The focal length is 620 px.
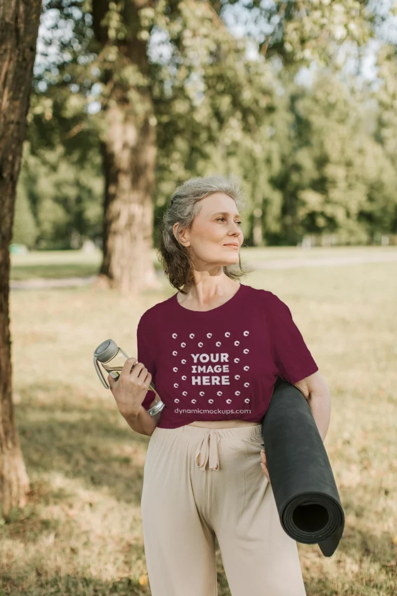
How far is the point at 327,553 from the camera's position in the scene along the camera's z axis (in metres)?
1.87

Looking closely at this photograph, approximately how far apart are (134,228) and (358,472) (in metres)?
9.93

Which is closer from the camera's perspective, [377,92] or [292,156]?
[377,92]

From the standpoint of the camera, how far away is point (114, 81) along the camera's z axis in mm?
12572

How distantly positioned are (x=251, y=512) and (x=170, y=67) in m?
14.0

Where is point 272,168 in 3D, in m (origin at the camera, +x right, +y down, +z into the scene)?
(5.81, -10.22, 48.82)

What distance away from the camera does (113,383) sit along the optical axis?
2165mm

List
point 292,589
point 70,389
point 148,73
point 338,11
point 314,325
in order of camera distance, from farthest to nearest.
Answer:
1. point 148,73
2. point 314,325
3. point 70,389
4. point 338,11
5. point 292,589

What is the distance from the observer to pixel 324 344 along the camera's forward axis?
9945 mm

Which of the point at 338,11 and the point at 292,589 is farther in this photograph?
the point at 338,11

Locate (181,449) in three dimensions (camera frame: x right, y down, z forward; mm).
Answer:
(-57, 518, 2112)

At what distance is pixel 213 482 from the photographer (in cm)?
207

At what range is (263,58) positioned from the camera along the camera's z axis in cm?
1310

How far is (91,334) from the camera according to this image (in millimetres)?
10932

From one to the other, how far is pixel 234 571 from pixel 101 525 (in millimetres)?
2316

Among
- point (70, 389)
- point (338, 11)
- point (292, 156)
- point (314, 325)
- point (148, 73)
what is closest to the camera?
point (338, 11)

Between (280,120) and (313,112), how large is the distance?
150 inches

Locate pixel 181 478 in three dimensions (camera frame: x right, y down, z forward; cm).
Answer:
(-6, 61, 209)

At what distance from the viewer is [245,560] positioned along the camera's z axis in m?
1.99

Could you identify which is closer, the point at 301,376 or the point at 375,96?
the point at 301,376

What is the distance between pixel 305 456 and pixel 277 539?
0.36 m

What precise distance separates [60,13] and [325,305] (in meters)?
8.57

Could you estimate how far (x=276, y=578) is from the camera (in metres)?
1.96
